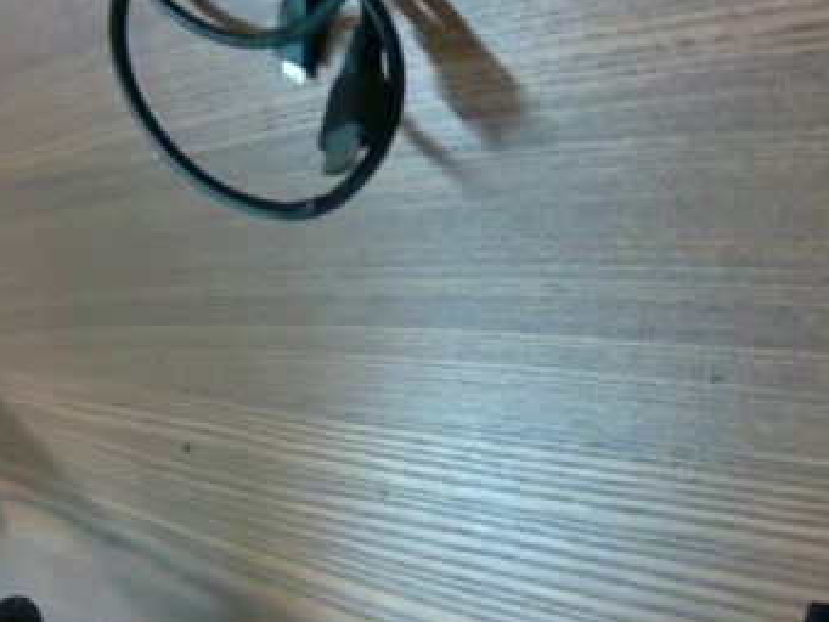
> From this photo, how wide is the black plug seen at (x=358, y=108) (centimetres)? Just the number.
1.9
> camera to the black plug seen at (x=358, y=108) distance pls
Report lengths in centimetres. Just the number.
22.9
